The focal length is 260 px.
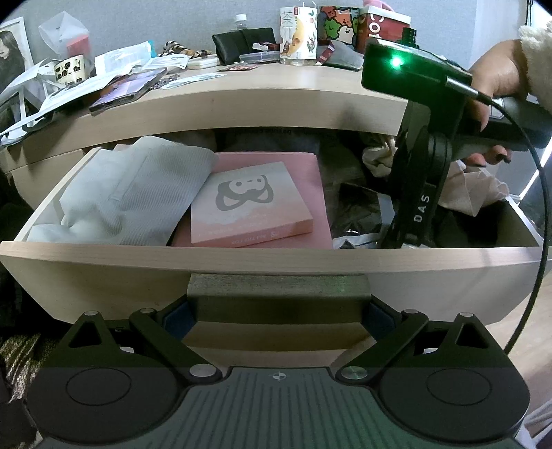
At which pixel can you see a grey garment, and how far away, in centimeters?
(138, 193), 20.5 centimeters

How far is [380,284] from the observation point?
122 millimetres

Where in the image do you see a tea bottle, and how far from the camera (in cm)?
(298,35), 33.4 cm

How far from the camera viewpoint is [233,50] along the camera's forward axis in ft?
1.291

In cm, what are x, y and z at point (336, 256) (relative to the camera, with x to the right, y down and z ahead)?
(2.7, 0.9, 12.3)

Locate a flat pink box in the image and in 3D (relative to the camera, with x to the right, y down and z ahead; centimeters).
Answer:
[311,176], at (3.3, -6.5, 26.7)

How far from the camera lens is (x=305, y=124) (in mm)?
257

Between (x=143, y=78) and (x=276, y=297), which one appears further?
(x=143, y=78)

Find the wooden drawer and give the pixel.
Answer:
(276, 257)

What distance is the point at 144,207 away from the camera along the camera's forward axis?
0.197 metres

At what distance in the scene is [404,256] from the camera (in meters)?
0.126

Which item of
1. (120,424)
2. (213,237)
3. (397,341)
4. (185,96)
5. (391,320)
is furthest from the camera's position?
(185,96)

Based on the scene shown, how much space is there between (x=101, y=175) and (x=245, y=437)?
0.264 meters

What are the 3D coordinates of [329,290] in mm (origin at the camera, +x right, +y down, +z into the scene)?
(21, 23, 110)

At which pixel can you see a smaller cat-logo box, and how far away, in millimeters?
(248, 204), 214 millimeters

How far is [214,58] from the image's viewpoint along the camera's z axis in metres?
0.394

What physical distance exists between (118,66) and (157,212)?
460 millimetres

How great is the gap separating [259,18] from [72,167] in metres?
0.493

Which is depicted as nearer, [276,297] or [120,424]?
[120,424]

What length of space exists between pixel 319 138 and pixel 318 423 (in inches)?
13.48

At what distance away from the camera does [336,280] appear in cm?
11.4

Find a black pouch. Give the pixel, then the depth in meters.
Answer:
(245, 43), 0.404 meters

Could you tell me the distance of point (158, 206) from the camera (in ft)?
0.659
